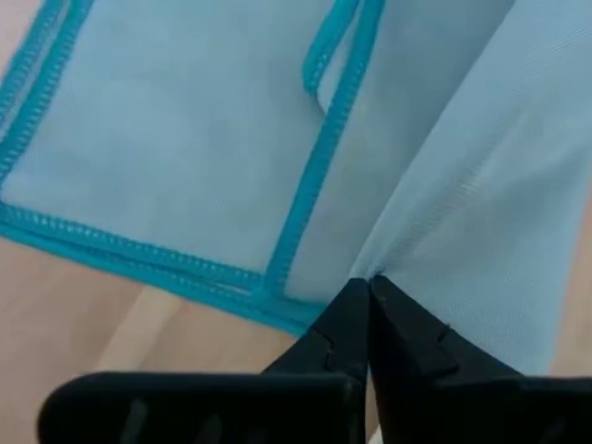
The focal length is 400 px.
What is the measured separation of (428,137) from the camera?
12.0 cm

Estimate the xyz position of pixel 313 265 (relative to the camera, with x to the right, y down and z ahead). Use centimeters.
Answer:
(0.6, 1.4, 12.4)

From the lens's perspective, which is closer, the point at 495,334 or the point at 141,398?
the point at 141,398

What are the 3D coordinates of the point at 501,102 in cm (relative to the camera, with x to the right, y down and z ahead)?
(6.4, -3.7, 12.0)

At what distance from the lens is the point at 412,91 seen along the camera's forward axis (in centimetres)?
13.2

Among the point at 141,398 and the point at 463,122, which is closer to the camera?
the point at 141,398

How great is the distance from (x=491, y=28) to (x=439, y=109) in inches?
1.45

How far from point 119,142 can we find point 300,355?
0.100 metres

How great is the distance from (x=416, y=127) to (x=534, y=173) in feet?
0.133

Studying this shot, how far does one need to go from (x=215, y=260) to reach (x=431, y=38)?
0.342 feet

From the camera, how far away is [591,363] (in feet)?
0.386

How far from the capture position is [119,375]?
1.42 inches

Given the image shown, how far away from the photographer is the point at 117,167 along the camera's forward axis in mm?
130

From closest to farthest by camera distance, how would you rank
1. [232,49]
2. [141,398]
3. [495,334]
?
[141,398] < [495,334] < [232,49]

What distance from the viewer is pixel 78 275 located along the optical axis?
0.125 meters

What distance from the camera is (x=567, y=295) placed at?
122mm

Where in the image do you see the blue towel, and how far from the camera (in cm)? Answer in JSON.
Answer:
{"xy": [379, 257], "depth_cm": 11.5}

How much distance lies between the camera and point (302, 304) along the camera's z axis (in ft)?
0.400
